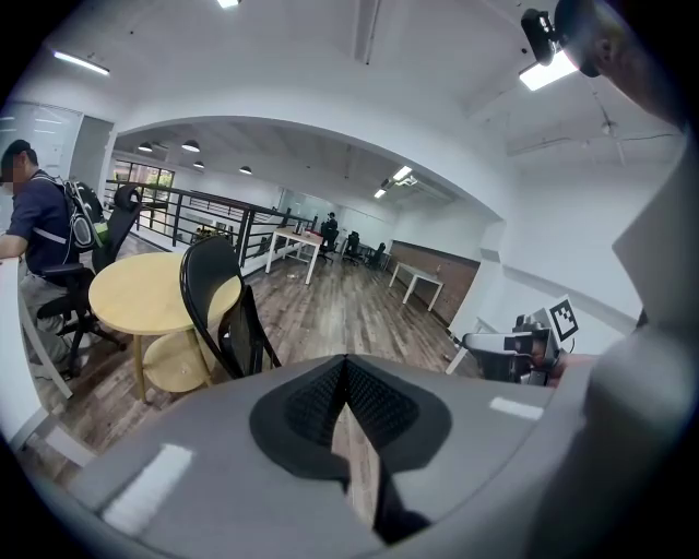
From where the camera sits, does the surface at <403, 275> lie nearer than the surface at <490, 307>? Write 1 for yes and 0 for no. 0
Which of the surface at <395, 355> or the surface at <471, 221> is the shorter distance from the camera? the surface at <395, 355>
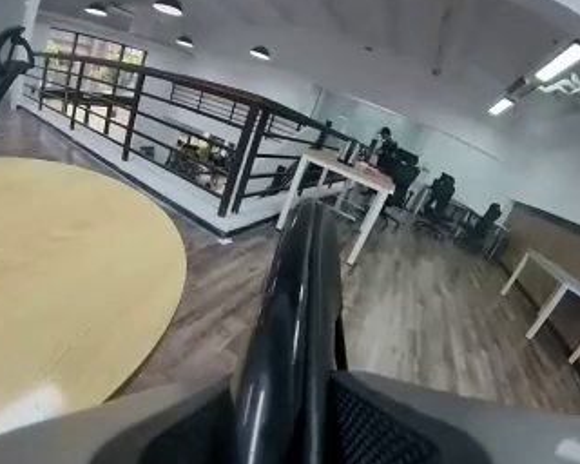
From where the camera sits, does the surface at <385, 189> lie nearer than the surface at <214, 316>? Write 1 for yes and 0 for no. 0
Which of the surface at <383, 372> or the surface at <185, 200> is the shorter distance from the camera? the surface at <383, 372>
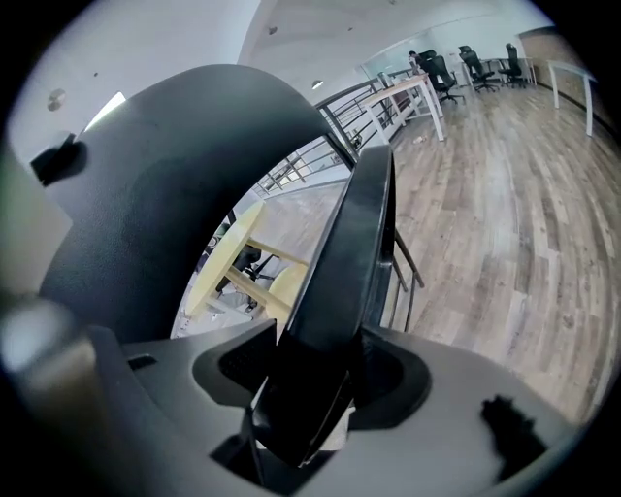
From where the camera sits, does the surface at <212, 241> lie nearer than the surface at <296, 181>? Write 1 for yes and 0 for no. 1
Which of the surface at <400, 210> or the surface at <444, 236> is the shorter distance from the camera? the surface at <444, 236>
